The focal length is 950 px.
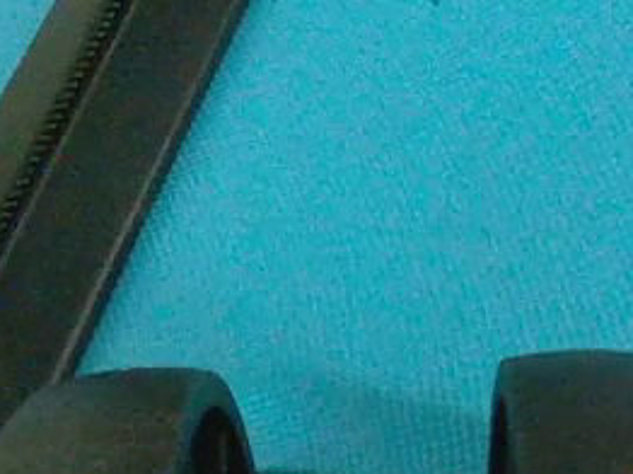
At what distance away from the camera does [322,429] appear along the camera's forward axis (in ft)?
0.427

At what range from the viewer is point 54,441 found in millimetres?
63

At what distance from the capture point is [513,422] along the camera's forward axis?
0.061 m

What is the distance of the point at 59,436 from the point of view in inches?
2.50
